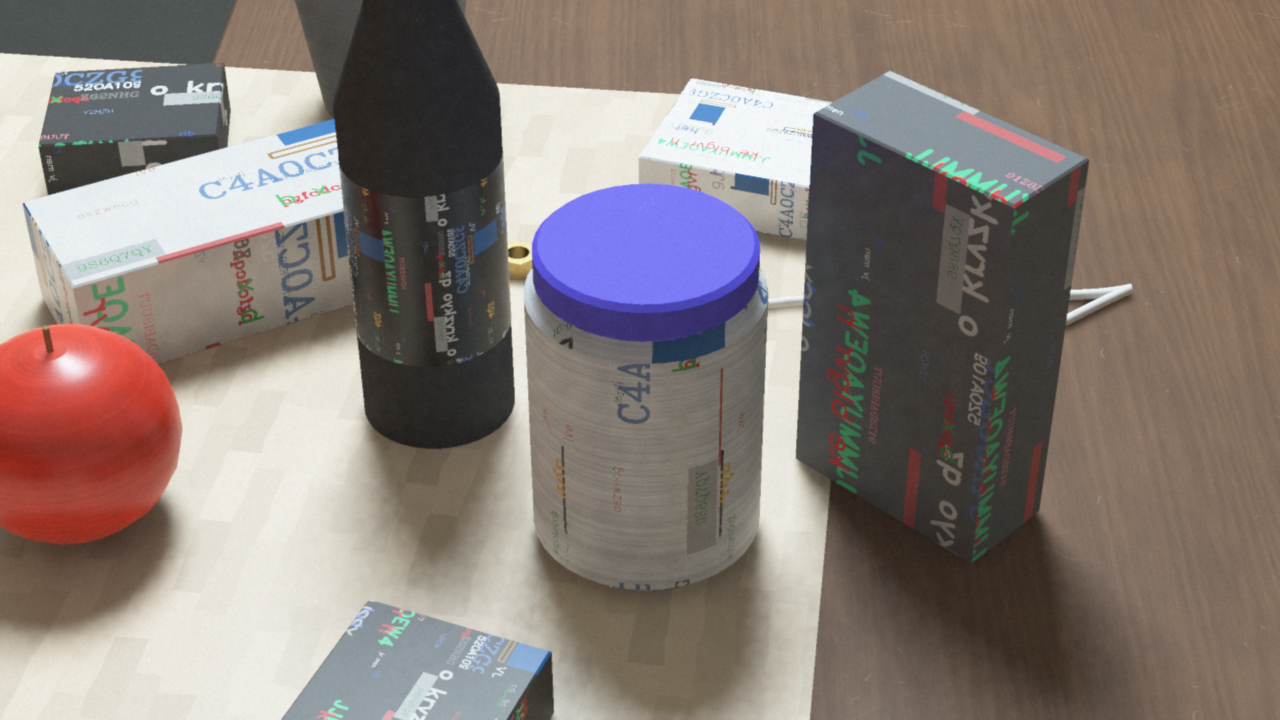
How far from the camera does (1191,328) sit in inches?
34.82

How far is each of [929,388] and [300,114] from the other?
409mm

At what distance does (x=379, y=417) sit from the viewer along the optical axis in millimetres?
825

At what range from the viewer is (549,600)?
75.5 cm

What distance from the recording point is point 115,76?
1.003 metres

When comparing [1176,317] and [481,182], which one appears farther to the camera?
[1176,317]

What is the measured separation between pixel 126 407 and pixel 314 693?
135 mm

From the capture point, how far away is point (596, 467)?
0.721 metres

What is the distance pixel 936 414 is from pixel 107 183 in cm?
36.7

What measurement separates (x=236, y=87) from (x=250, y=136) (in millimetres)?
49

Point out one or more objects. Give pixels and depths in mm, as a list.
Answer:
- jar [646, 385]: 696 mm

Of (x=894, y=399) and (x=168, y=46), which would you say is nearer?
(x=894, y=399)

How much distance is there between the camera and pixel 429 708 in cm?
67.2

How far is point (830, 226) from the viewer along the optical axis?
29.27 inches

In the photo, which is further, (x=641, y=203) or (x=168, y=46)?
(x=168, y=46)

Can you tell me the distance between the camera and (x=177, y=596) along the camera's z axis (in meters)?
0.757

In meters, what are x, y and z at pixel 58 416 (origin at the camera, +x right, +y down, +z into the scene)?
(-0.200, 0.019, 0.733)

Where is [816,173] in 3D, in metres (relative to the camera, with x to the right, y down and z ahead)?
(0.061, -0.065, 0.737)
